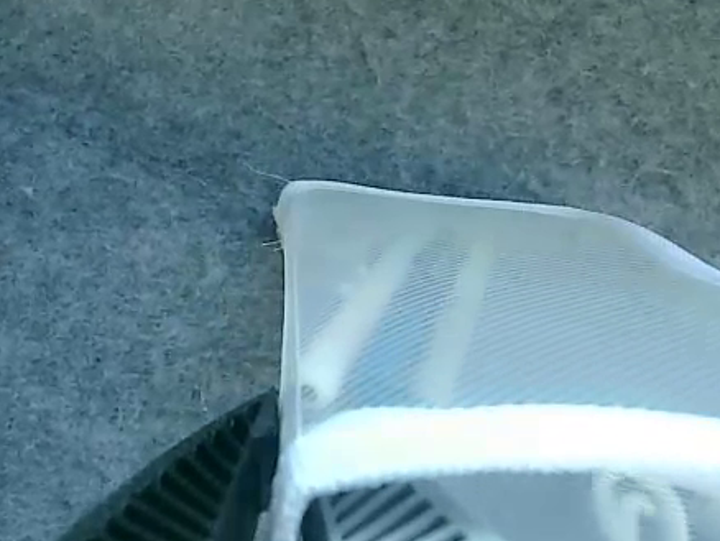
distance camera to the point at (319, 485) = 108 mm
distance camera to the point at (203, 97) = 300 mm
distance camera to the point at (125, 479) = 263 mm
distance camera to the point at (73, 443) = 264 mm
